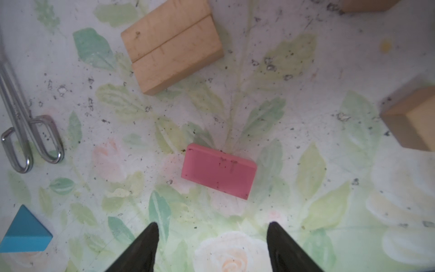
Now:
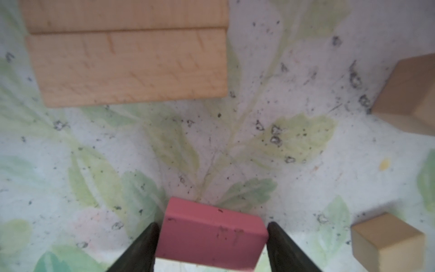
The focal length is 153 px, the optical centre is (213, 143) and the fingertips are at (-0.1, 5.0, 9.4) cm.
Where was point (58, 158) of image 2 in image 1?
[149, 128]
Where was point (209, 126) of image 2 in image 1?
[222, 77]
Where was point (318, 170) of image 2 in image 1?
[317, 76]
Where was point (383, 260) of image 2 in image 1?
[416, 123]
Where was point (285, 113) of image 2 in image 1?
[270, 46]
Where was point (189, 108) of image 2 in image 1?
[207, 71]
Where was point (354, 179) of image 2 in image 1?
[358, 71]
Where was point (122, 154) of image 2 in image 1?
[179, 114]
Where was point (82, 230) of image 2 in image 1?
[167, 171]
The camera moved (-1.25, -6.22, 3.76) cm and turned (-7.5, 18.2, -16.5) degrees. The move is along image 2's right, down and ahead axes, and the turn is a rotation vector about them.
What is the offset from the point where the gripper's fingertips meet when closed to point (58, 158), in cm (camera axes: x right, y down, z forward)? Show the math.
Same point in image 1: (149, 128)
Lens distortion: small
With the camera's turn undone = (149, 128) rotated by (7.5, -18.2, 16.5) degrees = (90, 72)
Disparity in y = 72 - 158 = -86 px
Pixels from centre = 72 - 143 = -71 px
Depth = (focal length * move down - pixels from centre * move ahead) / disparity = (153 * (-6.22) - (-71) * 3.76) / (-86) = (-951.66 - (-266.96)) / (-86) = -684.7 / (-86) = 8.0 cm
Right of the camera = (x - centre x) * depth / focal length = (58 - 213) * 8.0 / 153 = -8.1 cm
Down from the camera = (y - centre y) * depth / focal length = (158 - 143) * 8.0 / 153 = 0.8 cm
Offset = (right, down, depth) - fingertips = (-8.1, 0.8, 8.0) - (-0.1, 5.0, 9.4) = (-8.0, -4.2, -1.4) cm
Would the fingertips close on that exact spot? no
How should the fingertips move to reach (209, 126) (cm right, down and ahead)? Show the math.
Same point in image 1: (222, 77)
Lens distortion: small
With the camera's turn undone = (222, 77) rotated by (7.5, -18.2, 16.5) degrees = (195, 49)
Disparity in y = 49 - 126 = -77 px
Pixels from centre = 49 - 143 = -94 px
Depth = (focal length * move down - pixels from centre * move ahead) / disparity = (153 * (-6.22) - (-94) * 3.76) / (-77) = (-951.66 - (-353.44)) / (-77) = -598.22 / (-77) = 7.8 cm
Right of the camera = (x - centre x) * depth / focal length = (209 - 213) * 7.8 / 153 = -0.2 cm
Down from the camera = (y - centre y) * depth / focal length = (126 - 143) * 7.8 / 153 = -0.9 cm
Offset = (right, down, depth) - fingertips = (-0.2, -0.9, 7.8) - (-0.1, 5.0, 9.4) = (-0.1, -5.9, -1.6) cm
Would the fingertips close on that exact spot? no
